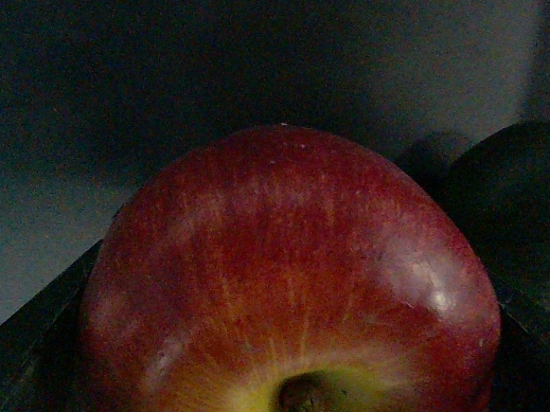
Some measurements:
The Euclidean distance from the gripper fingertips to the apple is 4.4 centimeters.
